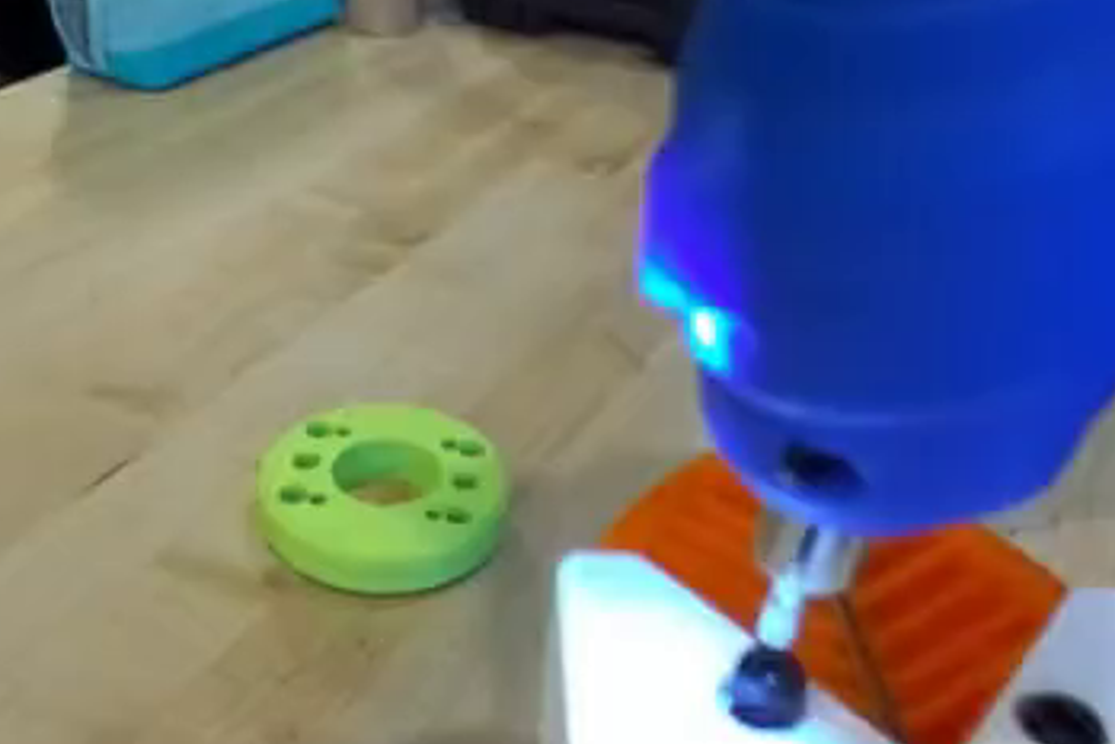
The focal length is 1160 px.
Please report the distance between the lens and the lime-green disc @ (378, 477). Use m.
I'd estimate 0.442 m.
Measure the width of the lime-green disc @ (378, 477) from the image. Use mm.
Around 88 mm, I'd say.
